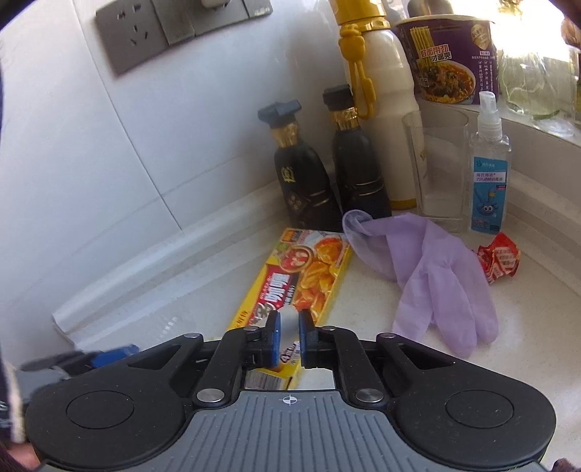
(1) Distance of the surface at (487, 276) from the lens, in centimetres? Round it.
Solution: The depth is 19 cm.
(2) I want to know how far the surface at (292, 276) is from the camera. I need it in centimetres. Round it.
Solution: Maybe 24 cm.
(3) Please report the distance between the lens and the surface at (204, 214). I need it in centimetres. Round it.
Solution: Looks like 31 cm.
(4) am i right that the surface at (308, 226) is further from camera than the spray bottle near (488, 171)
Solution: yes
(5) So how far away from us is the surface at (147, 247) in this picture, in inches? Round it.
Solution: Estimated at 12 in.
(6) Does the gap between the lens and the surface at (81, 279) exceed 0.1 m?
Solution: yes
